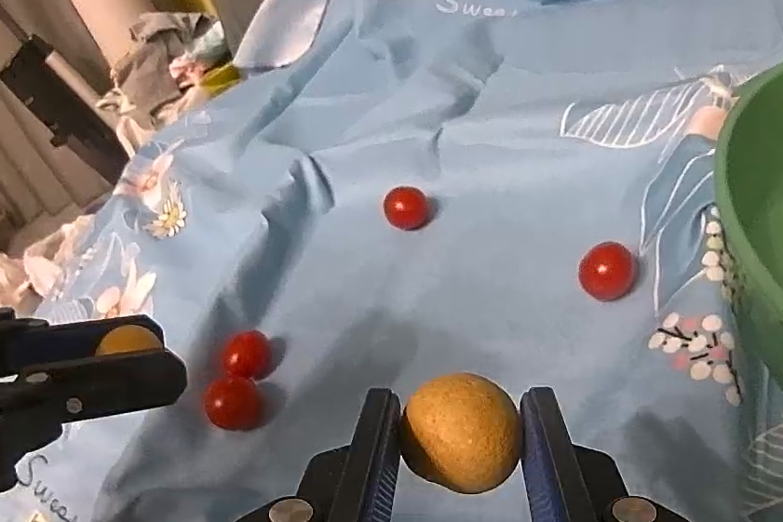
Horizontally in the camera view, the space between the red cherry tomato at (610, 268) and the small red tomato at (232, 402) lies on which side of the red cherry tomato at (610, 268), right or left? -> left
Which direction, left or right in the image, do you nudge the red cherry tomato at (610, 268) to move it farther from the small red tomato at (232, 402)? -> right
